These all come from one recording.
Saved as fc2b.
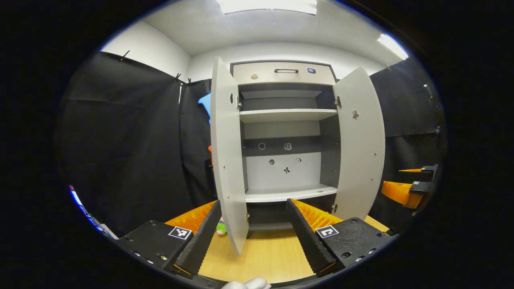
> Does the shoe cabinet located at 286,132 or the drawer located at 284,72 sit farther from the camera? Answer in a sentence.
The shoe cabinet lies farther out.
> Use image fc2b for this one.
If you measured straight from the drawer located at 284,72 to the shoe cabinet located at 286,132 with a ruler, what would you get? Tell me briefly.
Roughly 0.377 meters in a straight line.
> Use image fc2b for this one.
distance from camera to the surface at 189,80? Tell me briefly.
Looks like 0.865 meters.
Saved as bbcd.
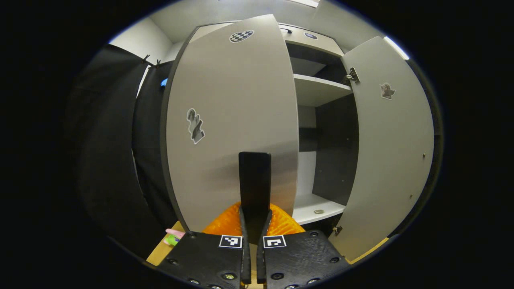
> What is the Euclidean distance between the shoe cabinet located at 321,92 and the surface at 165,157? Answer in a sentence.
They're about 0.424 meters apart.
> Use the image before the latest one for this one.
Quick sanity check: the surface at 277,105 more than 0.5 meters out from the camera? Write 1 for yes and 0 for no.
1
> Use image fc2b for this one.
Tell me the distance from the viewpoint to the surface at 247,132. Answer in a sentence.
The depth is 0.730 meters.
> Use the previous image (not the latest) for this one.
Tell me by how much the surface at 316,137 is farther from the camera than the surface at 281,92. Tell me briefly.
0.115 meters behind.
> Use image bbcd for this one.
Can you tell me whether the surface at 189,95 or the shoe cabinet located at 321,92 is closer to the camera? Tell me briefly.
the surface at 189,95
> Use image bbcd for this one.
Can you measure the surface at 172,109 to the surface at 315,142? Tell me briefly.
Just about 0.506 meters.
